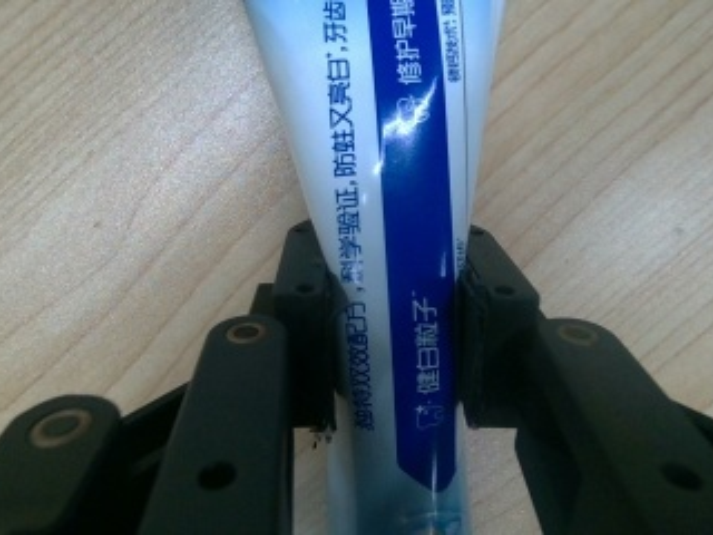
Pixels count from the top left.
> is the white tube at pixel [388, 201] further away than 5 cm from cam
Yes.
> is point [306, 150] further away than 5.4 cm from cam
Yes.
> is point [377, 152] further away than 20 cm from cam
No.
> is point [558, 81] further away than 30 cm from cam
No.
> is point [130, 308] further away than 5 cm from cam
Yes.
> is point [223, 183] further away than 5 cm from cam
Yes.
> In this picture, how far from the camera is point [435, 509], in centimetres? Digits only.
9.1
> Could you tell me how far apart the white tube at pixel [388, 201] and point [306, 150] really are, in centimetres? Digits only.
1.7
